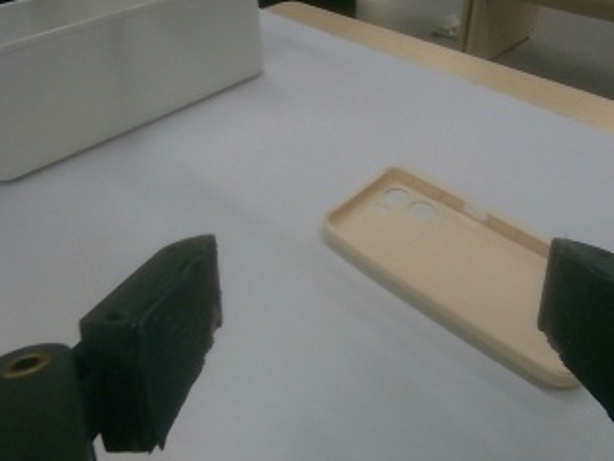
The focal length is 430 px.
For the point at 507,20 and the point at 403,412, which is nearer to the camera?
the point at 403,412

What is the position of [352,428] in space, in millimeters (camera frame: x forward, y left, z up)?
(190, -21, -89)

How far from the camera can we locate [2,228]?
0.308 m

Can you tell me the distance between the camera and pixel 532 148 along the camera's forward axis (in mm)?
319

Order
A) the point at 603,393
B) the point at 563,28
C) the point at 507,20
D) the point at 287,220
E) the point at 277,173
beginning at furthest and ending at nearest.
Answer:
the point at 563,28, the point at 507,20, the point at 277,173, the point at 287,220, the point at 603,393

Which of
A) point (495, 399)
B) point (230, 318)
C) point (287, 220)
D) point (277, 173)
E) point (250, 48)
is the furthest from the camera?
point (250, 48)

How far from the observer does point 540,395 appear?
0.619 ft

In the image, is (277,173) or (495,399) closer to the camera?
(495,399)

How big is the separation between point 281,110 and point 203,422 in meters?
0.274

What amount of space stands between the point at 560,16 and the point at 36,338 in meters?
2.702

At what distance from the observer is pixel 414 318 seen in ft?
0.738

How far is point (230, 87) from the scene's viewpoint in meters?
0.422

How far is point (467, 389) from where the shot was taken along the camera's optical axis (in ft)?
0.641

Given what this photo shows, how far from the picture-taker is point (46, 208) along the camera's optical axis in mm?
319

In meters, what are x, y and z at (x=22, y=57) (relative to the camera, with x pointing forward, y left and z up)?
(0.304, 0.193, 0.118)

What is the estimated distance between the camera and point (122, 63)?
34.5 centimetres

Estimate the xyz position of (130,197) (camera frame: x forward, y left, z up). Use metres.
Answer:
(0.320, 0.127, 0.024)

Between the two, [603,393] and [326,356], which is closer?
[603,393]

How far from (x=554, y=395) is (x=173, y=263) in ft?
0.615

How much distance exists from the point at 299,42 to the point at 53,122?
0.897 ft

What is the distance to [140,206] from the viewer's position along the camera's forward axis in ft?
1.022

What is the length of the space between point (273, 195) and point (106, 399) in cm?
24.5

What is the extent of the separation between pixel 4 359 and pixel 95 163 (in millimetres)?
322
